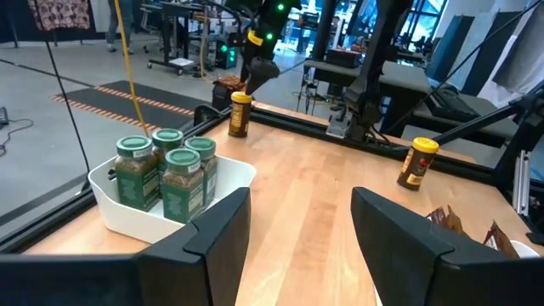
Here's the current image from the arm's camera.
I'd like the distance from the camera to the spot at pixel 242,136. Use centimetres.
69.9
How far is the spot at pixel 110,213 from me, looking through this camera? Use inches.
13.8
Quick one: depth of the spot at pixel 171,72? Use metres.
4.348
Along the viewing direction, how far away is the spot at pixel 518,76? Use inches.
134.2
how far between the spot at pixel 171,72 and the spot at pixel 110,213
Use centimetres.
446.4
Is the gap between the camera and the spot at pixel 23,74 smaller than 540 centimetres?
Yes
